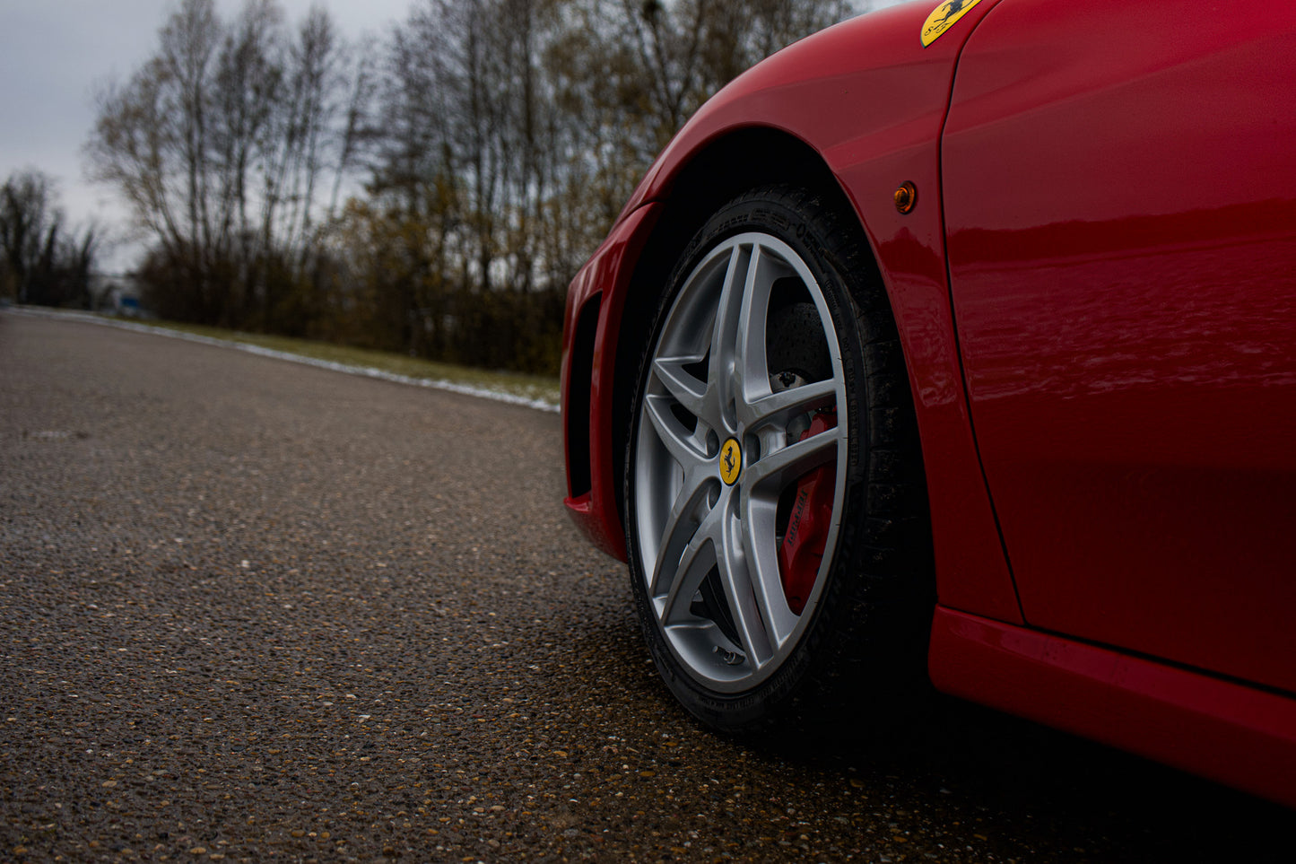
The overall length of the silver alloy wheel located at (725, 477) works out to 0.5 metres.
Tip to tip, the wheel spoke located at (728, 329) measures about 0.2 metres.
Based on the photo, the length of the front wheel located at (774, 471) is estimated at 0.6 metres.
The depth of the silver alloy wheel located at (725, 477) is 1.3 metres.
